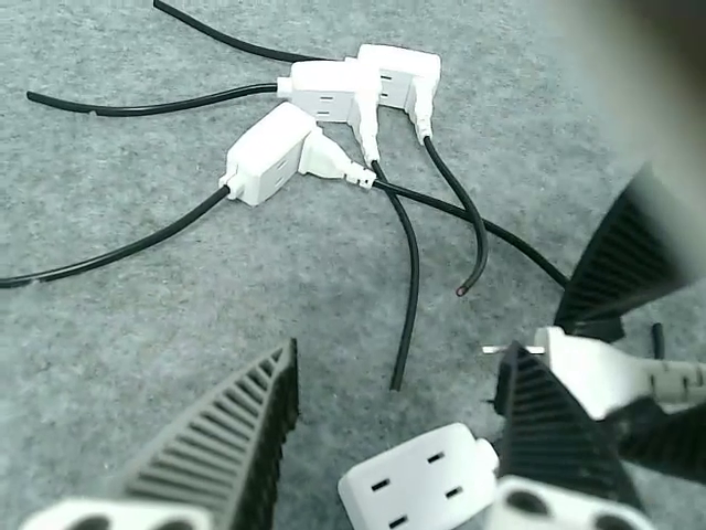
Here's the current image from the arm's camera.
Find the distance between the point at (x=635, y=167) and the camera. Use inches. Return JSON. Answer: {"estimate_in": 12.5}
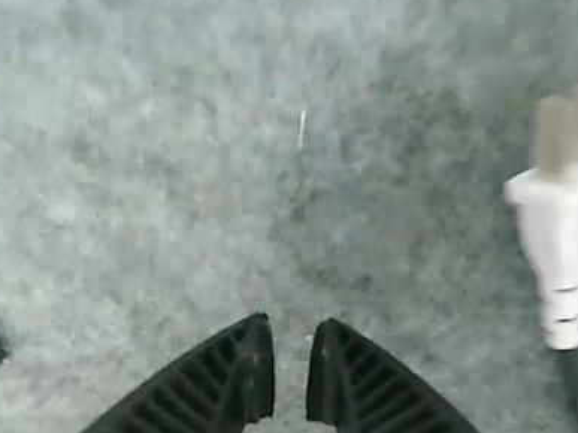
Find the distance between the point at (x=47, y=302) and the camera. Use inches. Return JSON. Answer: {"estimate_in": 5.6}
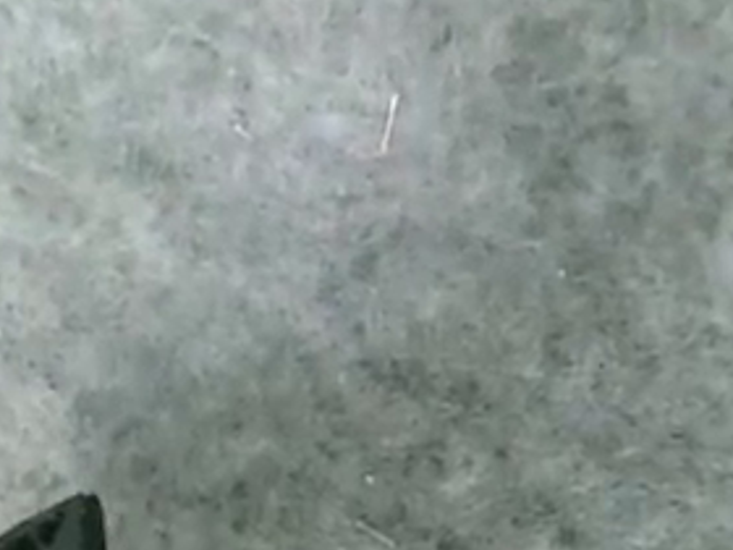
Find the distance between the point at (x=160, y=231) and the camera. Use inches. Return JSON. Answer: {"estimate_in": 5.7}
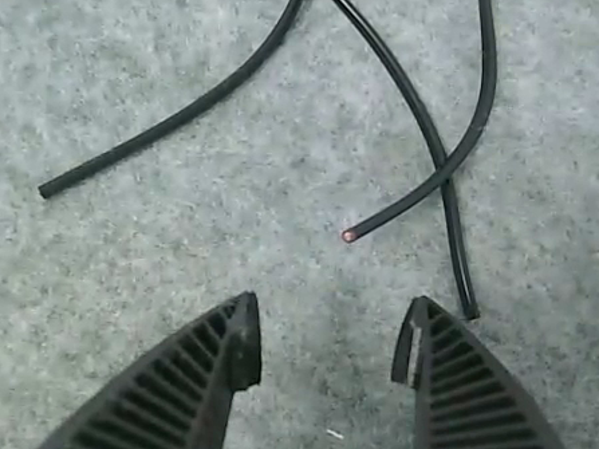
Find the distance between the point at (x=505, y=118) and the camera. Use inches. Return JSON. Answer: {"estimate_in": 7.2}
